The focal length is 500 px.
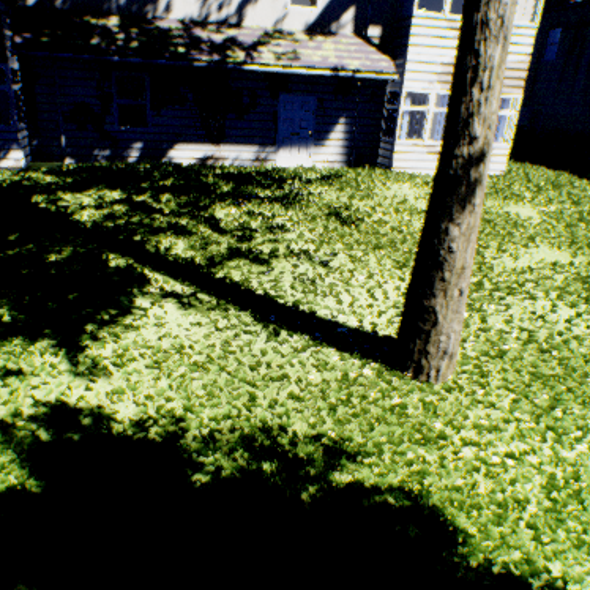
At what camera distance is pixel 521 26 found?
15833mm

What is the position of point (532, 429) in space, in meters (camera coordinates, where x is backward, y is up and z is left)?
(-5.98, -1.59, -2.77)

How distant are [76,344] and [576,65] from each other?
28.0 metres

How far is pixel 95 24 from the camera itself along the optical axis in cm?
1351

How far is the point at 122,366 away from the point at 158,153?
35.5ft

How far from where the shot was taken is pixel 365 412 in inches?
233

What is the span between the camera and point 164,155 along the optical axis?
15.6 meters

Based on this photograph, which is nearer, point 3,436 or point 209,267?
point 3,436

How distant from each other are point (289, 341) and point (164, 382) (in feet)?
6.13

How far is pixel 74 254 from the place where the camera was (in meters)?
8.50

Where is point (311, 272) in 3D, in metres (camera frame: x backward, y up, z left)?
(-9.19, 0.40, -0.28)

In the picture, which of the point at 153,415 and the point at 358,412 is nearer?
the point at 153,415

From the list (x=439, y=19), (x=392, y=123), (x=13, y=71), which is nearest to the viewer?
(x=13, y=71)

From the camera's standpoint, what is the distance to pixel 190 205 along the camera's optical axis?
11.7 m

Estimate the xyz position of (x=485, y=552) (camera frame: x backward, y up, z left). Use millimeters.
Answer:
(-4430, -2274, -1660)

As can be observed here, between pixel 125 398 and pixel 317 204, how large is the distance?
321 inches

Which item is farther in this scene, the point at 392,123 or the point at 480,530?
the point at 392,123

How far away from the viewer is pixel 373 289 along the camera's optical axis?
29.1ft

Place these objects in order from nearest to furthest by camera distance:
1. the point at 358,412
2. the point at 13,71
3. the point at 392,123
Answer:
the point at 358,412
the point at 13,71
the point at 392,123

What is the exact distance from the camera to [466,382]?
267 inches

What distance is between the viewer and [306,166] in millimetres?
16879

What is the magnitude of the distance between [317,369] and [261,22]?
12243mm

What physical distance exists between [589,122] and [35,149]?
24.3 m
